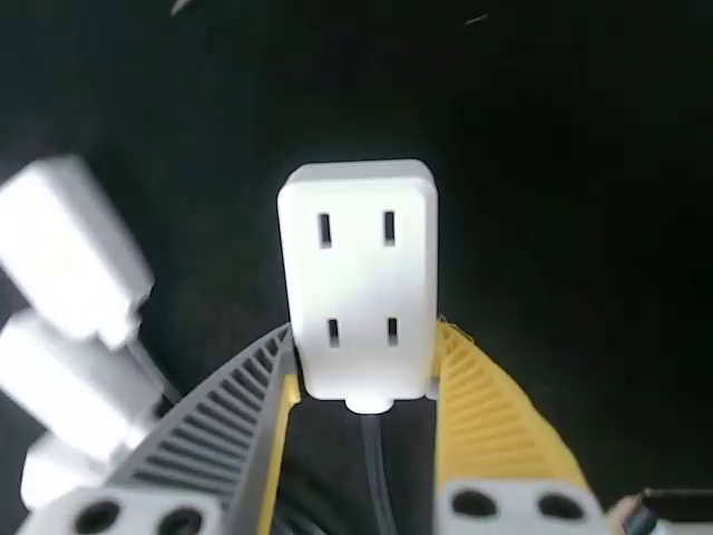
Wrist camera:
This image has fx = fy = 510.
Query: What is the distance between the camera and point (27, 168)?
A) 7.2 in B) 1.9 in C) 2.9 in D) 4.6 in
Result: A) 7.2 in
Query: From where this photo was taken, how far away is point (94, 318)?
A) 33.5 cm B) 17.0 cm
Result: B) 17.0 cm
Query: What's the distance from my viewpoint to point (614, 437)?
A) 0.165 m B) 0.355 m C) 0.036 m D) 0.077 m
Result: A) 0.165 m
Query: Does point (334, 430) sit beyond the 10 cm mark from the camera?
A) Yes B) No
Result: A) Yes
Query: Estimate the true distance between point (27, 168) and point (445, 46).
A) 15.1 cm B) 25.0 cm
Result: A) 15.1 cm
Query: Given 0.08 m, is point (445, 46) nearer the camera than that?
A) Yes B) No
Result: B) No
